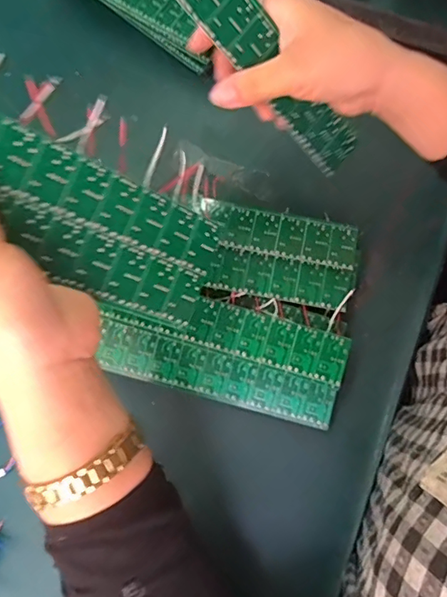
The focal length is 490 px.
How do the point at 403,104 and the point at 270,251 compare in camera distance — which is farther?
the point at 270,251

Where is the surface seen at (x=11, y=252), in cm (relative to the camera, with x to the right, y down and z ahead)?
(-9.9, -2.2, 23.3)

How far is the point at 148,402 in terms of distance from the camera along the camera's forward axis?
393mm

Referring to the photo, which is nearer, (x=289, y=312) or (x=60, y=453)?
(x=60, y=453)

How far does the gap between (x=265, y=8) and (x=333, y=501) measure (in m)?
0.344

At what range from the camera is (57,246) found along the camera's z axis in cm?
27.0

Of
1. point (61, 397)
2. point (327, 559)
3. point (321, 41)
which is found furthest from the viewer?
point (327, 559)

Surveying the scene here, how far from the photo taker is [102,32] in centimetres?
47.8

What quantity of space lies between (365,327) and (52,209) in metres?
0.254

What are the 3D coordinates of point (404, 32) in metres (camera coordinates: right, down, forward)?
(0.173, -0.255, 0.443)

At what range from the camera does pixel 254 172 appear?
17.32 inches

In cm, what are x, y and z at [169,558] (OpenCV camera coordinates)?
(-2.8, 13.4, 26.8)

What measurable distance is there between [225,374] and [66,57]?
0.353m

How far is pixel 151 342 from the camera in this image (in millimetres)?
390

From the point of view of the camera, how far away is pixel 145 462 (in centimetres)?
27.0

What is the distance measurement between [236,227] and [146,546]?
223 millimetres

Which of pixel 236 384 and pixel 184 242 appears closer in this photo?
pixel 184 242

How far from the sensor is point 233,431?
39.2cm

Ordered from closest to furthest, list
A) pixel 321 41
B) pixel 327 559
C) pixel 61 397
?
1. pixel 61 397
2. pixel 321 41
3. pixel 327 559

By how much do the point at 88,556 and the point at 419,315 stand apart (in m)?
0.288

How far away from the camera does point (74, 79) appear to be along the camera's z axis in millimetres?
481

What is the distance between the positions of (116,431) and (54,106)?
35.5 centimetres

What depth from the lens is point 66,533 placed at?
246mm
